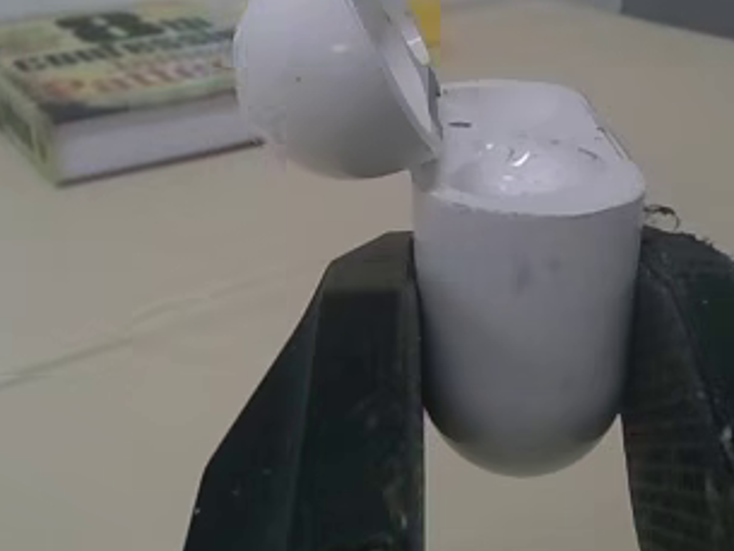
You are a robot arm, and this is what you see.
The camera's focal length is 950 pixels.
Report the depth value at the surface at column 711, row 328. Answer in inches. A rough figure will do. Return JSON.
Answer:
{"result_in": 3}
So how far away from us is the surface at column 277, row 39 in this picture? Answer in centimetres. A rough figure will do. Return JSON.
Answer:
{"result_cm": 8}
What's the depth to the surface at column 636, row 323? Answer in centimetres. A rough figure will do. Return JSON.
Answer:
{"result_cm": 8}
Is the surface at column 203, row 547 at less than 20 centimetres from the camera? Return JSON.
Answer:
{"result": true}
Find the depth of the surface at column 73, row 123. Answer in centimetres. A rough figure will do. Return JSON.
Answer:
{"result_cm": 45}
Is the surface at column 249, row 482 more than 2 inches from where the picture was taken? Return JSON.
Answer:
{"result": true}
